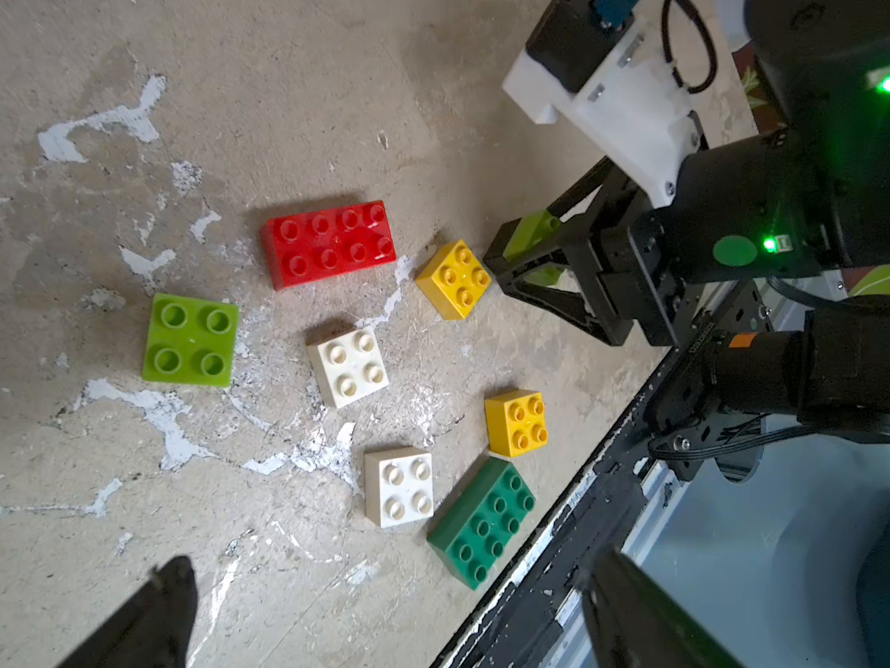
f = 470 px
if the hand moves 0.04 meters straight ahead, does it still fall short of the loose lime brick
Yes
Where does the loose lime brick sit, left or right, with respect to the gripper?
Left
